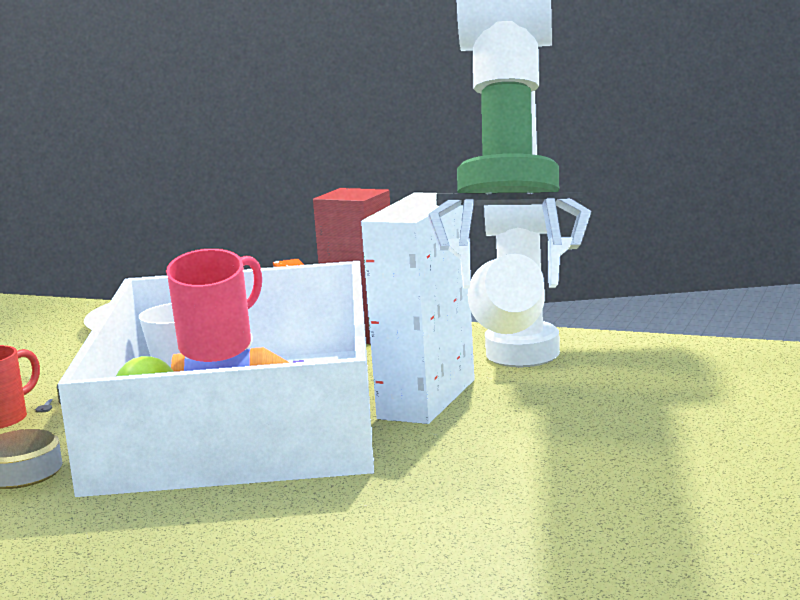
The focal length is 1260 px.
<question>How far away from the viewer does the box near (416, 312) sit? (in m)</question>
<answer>In this image, the depth of the box near (416, 312) is roughly 1.35 meters.</answer>
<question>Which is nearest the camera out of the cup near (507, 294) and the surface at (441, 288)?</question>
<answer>Weighing the cup near (507, 294) against the surface at (441, 288) for camera distance, the nearer is the cup near (507, 294).</answer>
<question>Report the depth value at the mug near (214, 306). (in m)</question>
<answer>The camera sees the mug near (214, 306) at a depth of 1.35 meters.</answer>
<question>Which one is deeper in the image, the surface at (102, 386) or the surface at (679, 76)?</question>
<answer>Checking the surface at (679, 76) against the surface at (102, 386), the farther from the camera turns out to be the surface at (679, 76).</answer>
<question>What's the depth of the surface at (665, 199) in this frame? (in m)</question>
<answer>The depth of the surface at (665, 199) is 4.20 meters.</answer>
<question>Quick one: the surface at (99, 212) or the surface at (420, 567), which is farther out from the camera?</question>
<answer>In terms of distance to the camera, between the surface at (420, 567) and the surface at (99, 212) the larger belongs to the surface at (99, 212).</answer>
